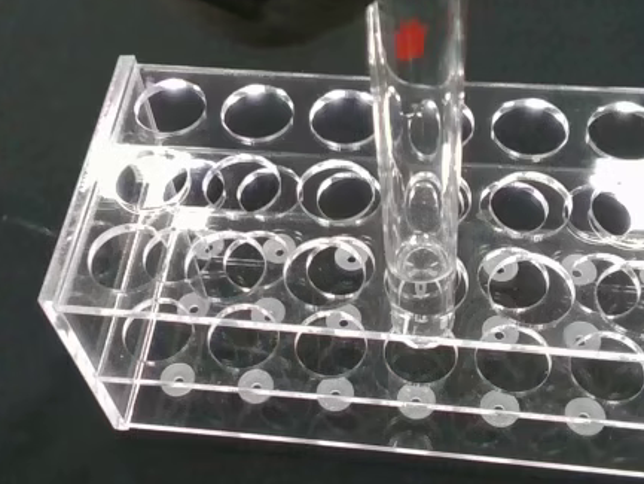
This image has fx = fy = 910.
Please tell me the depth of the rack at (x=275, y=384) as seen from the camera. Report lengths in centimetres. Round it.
26
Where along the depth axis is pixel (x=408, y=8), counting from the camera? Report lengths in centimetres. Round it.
16
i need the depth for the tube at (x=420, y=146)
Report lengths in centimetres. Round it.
18
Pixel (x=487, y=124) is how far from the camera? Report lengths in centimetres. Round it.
24
